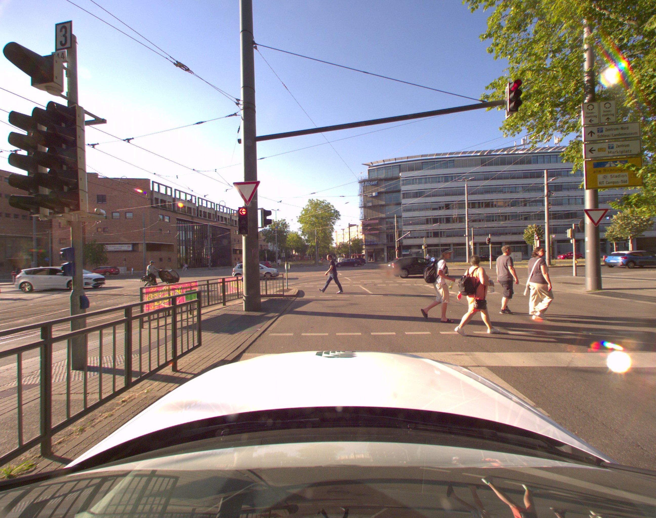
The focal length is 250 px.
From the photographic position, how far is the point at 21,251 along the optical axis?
149 feet

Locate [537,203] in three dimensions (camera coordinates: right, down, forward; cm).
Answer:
(4766, -1248, 5721)

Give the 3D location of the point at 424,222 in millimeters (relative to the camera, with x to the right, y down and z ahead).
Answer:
(22006, -8279, 59034)

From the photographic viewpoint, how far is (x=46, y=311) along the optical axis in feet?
29.3

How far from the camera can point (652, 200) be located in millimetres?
10826

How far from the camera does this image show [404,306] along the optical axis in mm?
7813

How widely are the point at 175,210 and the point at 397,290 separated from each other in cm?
6620

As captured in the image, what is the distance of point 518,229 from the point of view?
5727 centimetres

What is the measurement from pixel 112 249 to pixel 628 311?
71.4m

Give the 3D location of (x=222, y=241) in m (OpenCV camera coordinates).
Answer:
(-33.72, -4.85, 75.22)

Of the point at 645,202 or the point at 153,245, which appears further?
the point at 153,245

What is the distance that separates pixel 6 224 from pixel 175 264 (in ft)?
99.4

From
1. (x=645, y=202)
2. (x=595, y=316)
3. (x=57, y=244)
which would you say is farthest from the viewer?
(x=57, y=244)

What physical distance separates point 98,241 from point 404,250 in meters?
68.5

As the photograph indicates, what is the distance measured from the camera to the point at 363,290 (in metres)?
11.8

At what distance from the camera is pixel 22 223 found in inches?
2037

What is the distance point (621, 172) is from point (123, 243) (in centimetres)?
7215

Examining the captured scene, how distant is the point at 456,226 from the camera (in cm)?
5805

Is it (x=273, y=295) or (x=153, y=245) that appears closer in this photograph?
(x=273, y=295)

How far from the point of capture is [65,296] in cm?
1353

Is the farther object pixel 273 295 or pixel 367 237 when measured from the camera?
pixel 367 237

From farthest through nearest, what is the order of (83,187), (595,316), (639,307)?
(639,307)
(595,316)
(83,187)

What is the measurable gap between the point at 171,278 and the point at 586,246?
81.7m
